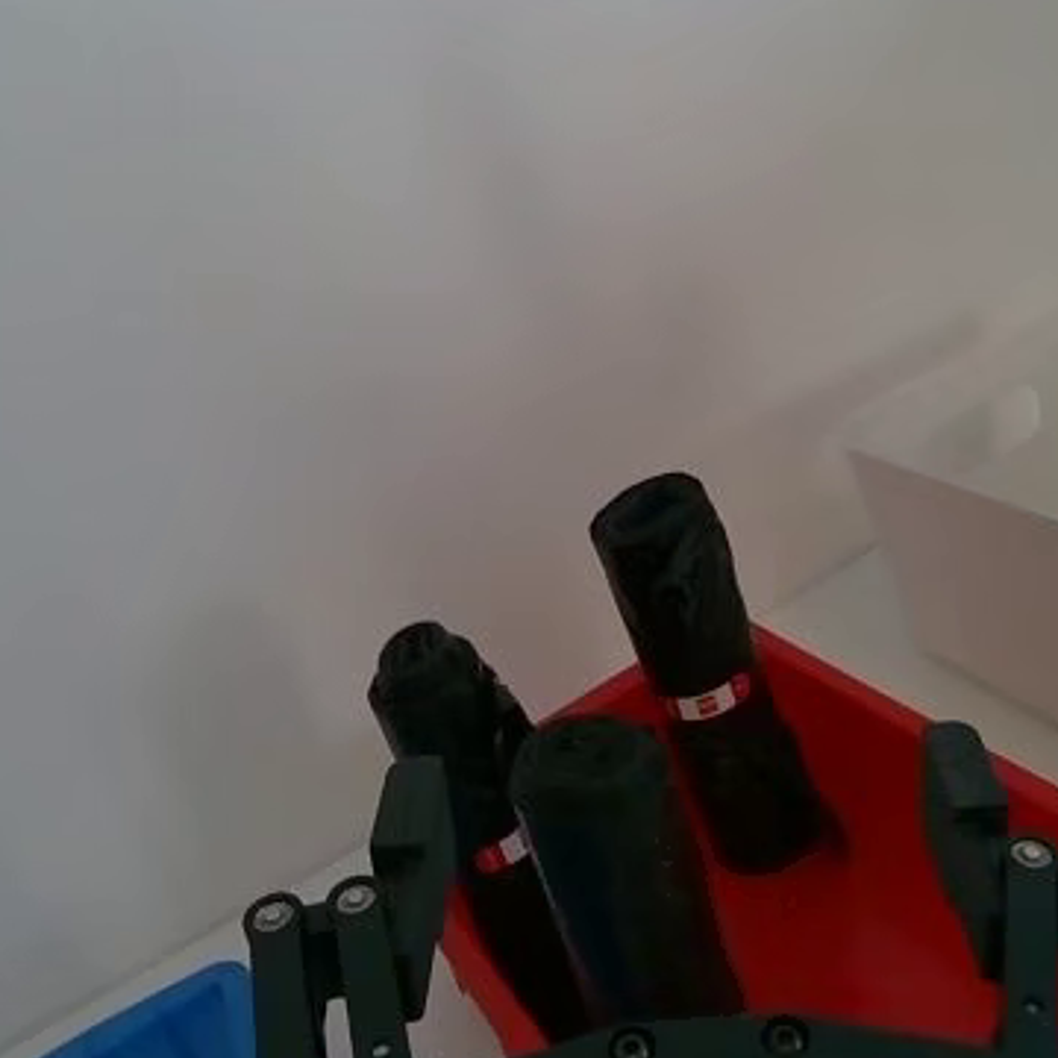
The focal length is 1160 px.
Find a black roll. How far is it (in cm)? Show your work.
Pixel: (595, 794)
Edge pixels: (549, 901), (696, 848)
Size in the image = √((696 - 549)² + (901 - 848)²) = 156 px
Real size ≈ 3.9 cm
Distance from the camera = focal length × real size / size in the image = 1160 × 3.9 / 156 = 29.0 cm
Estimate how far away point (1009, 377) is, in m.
0.590
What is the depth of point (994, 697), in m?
0.506
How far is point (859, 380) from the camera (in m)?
0.637
